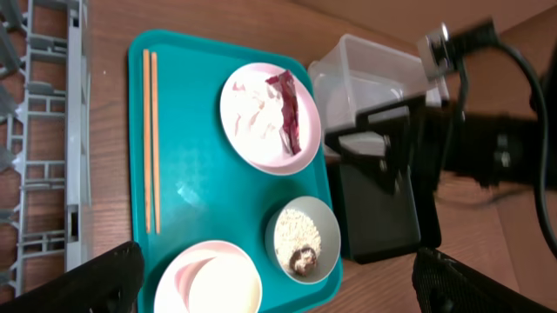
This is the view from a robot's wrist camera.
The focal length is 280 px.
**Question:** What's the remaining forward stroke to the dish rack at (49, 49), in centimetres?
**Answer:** 26.0 cm.

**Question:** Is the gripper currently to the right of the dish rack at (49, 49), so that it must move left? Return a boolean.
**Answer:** True

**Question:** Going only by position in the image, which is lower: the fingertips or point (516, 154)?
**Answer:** The fingertips.

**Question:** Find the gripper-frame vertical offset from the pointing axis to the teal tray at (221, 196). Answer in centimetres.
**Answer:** Down 15.1 cm.

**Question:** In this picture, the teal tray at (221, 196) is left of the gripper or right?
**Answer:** Left.

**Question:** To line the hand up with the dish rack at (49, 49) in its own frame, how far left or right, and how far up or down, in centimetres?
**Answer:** Left 25.5 cm; up 4.3 cm.

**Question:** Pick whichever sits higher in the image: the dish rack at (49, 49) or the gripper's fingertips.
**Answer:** The dish rack at (49, 49).

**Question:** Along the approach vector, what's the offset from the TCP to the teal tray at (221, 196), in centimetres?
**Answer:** 25.9 cm.

